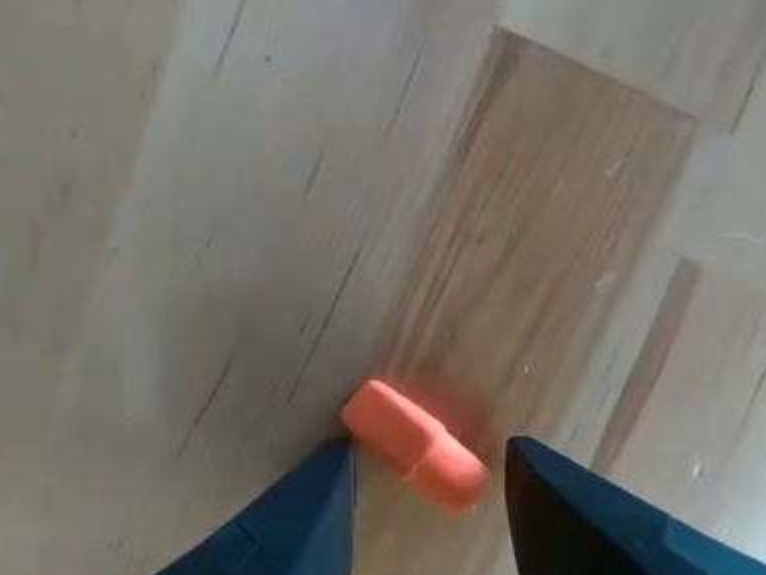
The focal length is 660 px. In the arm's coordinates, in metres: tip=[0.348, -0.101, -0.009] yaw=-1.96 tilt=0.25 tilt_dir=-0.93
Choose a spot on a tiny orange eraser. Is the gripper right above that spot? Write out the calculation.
Tiny orange eraser: at (391, 423)
Where the gripper would land: (437, 462)
Gap right in the image ≈ -0.009 m
Gap up in the image ≈ 0.008 m
Image right, in the arm's axes = (cos(yaw), sin(yaw)) = (cos(-1.96), sin(-1.96)) = (-0.379, -0.925)
Image up, in the arm's axes = (-sin(yaw), cos(yaw)) = (0.925, -0.379)
Move = gap right × image right + gap up × image up = -0.009 × (-0.379, -0.925) + 0.008 × (0.925, -0.379) = (0.011, 0.005) m
New position = tip + move = (0.348, -0.101) + (0.011, 0.005) = (0.359, -0.096) m
Length of the move = √(0.011² + 0.005²) = 0.012 m
Lined up (within 0.02 m)? 0.012 < 0.02, so yes
